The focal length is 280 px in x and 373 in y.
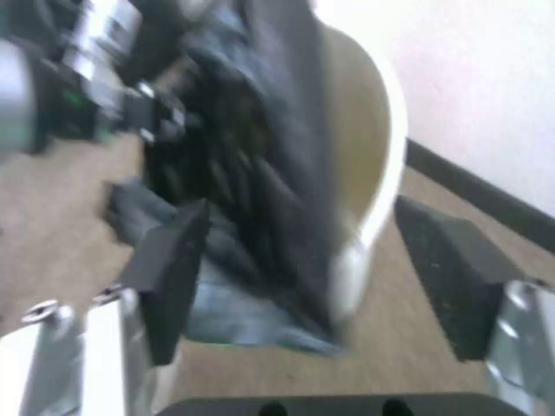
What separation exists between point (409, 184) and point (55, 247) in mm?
917

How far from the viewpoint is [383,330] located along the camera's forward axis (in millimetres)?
528

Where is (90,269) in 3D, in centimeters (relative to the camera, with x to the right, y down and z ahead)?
(-46.9, 11.6, 69.1)

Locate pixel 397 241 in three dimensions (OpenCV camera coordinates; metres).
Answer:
(0.252, 0.055, 0.600)

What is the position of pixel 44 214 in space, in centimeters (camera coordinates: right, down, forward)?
(-68.6, 1.5, 81.0)

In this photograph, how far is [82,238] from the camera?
2.441 ft

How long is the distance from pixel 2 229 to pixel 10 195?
108mm

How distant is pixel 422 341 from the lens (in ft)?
1.663

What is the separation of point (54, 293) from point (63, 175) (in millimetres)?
336

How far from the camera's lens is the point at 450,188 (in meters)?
0.625

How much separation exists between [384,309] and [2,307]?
89.1cm

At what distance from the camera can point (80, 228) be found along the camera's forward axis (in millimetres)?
761

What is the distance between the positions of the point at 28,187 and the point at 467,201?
1.229 metres

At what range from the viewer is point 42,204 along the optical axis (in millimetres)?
829

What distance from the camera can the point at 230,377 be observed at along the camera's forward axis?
21.07 inches

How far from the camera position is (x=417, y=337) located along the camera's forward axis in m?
0.511

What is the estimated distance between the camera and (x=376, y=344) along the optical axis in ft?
1.706
